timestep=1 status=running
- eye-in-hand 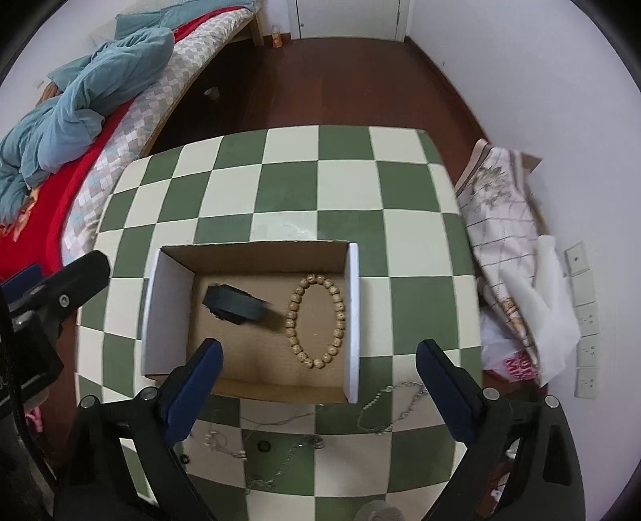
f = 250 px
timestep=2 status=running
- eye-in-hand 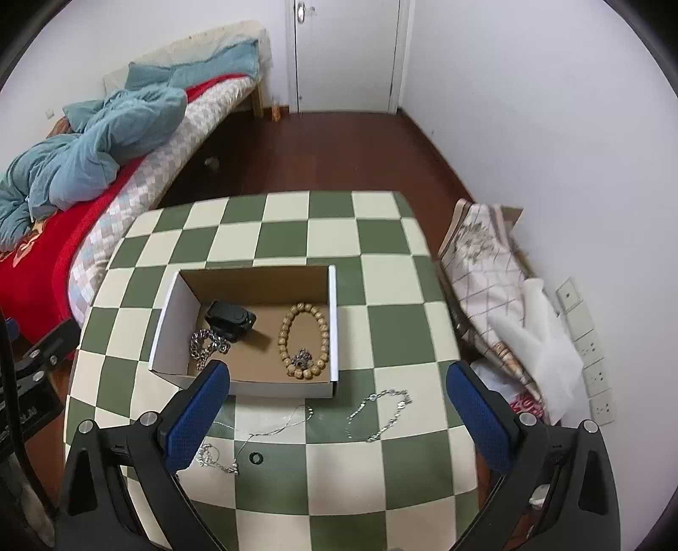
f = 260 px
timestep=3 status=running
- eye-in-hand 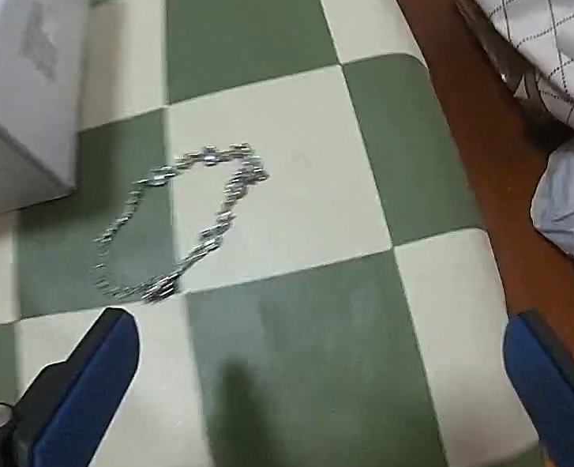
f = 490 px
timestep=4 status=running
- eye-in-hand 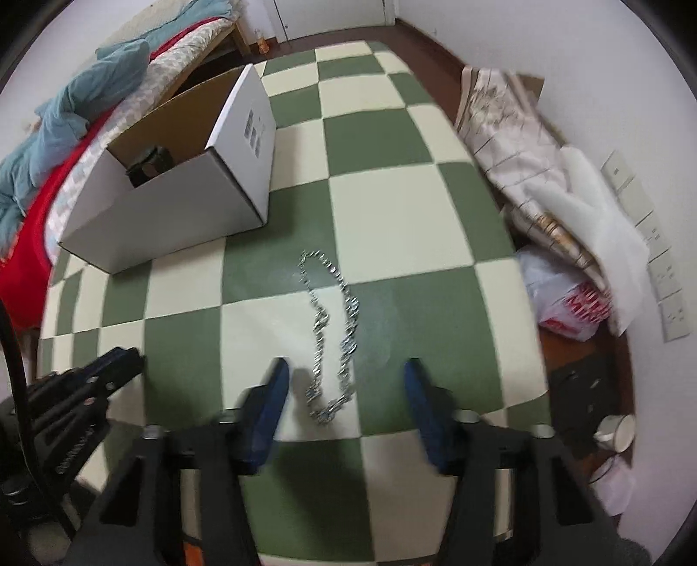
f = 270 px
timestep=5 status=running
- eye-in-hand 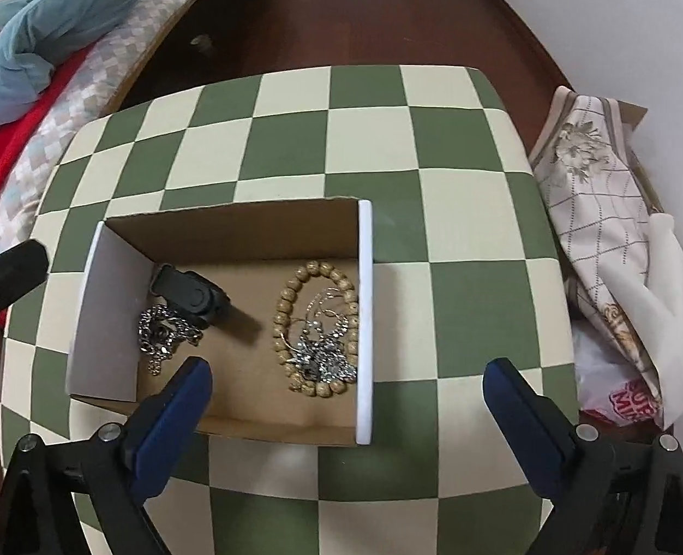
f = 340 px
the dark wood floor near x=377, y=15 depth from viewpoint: 1112 millimetres.
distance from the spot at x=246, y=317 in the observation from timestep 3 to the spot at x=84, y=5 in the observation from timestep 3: 179 millimetres.
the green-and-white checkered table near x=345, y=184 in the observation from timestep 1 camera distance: 289 millimetres.
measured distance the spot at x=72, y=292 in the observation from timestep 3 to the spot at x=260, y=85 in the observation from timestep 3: 114 millimetres.
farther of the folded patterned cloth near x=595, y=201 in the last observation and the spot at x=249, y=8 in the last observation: The spot at x=249, y=8 in the last observation.
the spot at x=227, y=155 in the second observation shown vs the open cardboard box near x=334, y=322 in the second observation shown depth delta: 1211 millimetres.
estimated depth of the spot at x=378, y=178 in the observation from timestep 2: 1278 millimetres.
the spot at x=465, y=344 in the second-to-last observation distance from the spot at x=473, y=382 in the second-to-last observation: 20 millimetres.
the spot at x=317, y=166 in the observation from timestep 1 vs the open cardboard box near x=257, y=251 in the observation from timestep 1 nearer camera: The open cardboard box near x=257, y=251 in the observation from timestep 1.
